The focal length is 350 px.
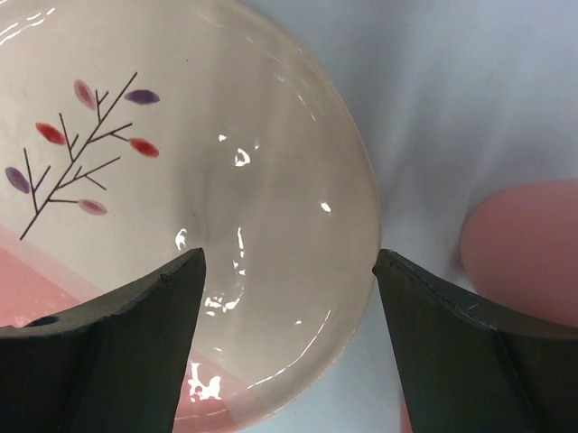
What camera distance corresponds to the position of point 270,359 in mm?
175

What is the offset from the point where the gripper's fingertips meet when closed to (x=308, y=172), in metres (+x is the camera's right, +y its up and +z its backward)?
(0.008, 0.037, -0.004)

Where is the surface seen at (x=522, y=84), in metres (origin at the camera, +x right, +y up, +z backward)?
(0.095, 0.056, -0.145)

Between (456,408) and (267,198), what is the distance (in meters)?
0.105

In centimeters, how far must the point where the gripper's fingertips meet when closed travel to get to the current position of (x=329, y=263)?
2.2

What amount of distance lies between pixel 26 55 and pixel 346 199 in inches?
5.76

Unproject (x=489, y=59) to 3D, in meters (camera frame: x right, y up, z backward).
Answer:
(0.080, 0.065, -0.143)

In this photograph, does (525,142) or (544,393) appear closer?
(544,393)

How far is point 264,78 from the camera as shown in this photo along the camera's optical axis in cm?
14.5

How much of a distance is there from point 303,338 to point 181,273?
0.257 feet

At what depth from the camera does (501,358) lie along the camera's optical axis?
0.202ft

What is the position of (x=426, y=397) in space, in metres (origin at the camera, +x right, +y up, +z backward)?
(0.037, -0.049, -0.097)

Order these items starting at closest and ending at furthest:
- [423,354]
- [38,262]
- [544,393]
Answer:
[544,393] < [423,354] < [38,262]

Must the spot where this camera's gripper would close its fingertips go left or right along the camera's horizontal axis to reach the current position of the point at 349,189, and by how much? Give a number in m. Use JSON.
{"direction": "right", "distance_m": 0.026}

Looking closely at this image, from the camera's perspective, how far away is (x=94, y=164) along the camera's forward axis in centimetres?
15.4

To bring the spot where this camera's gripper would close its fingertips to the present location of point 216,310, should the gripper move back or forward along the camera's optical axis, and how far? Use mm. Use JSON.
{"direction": "forward", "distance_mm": 20}

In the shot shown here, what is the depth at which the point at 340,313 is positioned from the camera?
0.168m

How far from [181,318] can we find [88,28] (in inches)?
4.82

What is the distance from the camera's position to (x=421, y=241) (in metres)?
0.161

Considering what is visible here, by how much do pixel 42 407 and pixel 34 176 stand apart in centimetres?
13.1

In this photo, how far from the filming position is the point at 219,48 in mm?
143

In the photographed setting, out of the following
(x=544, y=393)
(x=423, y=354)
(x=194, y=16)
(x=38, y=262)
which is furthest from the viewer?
(x=38, y=262)

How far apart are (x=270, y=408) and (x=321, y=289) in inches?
2.75

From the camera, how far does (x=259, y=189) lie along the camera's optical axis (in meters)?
0.156

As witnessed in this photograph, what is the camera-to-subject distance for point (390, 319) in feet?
0.432

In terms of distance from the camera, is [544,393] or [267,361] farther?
[267,361]
